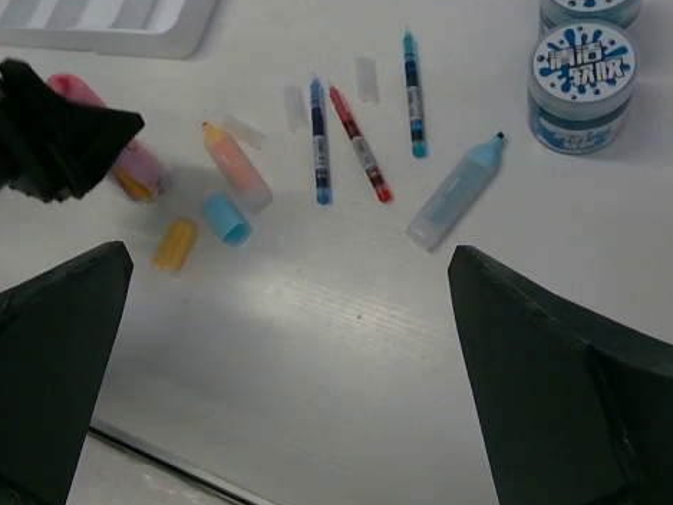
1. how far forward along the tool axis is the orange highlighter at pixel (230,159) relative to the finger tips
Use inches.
Around 9.7 inches.
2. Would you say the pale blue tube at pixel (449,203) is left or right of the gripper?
Right.
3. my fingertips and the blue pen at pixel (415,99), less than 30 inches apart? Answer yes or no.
Yes.
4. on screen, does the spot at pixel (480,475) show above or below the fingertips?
Below.
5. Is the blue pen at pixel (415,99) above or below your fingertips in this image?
Above.
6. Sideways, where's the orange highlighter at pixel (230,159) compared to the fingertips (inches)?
2.5 inches left.
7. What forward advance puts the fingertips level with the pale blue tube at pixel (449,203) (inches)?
Around 6.6 inches.
